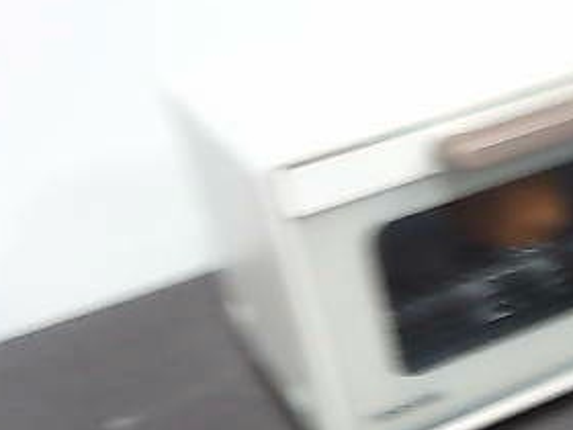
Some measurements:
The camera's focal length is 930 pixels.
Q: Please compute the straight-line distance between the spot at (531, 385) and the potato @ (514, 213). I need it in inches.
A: Close to 4.1 in.
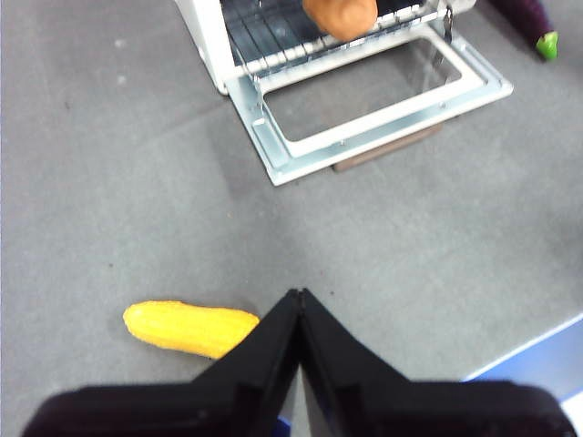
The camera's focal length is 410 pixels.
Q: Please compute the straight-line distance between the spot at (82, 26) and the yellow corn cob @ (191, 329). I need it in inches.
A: Close to 20.1 in.
